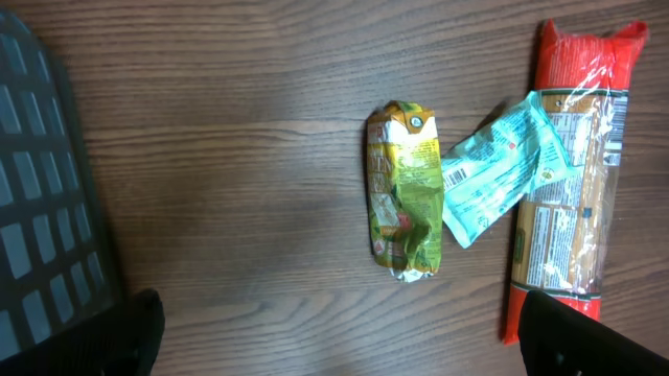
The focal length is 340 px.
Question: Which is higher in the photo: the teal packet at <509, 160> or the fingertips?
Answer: the teal packet at <509, 160>

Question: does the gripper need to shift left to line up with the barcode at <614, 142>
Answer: no

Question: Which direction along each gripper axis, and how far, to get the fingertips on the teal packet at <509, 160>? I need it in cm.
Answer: right 14.9 / down 3.4 / forward 20.2

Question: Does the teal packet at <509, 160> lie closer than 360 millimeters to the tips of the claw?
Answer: yes

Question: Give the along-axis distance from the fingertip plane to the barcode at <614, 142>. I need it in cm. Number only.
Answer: 20.9

